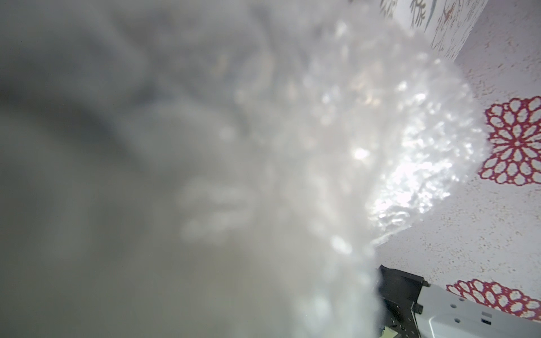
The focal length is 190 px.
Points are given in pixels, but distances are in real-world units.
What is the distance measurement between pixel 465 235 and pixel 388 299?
366 mm

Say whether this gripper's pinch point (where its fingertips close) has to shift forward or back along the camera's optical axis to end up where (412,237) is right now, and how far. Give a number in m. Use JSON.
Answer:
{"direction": "forward", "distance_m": 0.474}

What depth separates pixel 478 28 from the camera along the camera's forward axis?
1.330 feet

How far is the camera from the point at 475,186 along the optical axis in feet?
1.499

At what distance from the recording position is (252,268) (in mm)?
63

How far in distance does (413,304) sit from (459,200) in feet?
1.162

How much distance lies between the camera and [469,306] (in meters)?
0.263

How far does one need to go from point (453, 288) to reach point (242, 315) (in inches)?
30.03

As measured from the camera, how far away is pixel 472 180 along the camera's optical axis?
458mm

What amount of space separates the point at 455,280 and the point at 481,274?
61 mm

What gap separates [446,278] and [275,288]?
0.739m

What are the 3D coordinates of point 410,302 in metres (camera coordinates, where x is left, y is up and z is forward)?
(-0.230, -0.197, 0.291)

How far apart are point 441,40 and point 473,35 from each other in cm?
41.9

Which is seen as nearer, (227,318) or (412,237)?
(227,318)

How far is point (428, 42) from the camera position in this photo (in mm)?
125

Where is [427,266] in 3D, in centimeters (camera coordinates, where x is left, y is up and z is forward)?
(-49.0, -27.7, 55.9)

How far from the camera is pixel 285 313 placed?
0.221 feet

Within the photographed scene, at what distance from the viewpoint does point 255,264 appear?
6.3 centimetres

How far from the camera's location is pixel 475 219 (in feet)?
1.534

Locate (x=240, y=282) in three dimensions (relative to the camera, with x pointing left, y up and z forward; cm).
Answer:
(0.7, -3.5, 6.1)

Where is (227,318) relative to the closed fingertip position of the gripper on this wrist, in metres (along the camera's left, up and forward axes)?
(0.011, 0.006, -0.037)
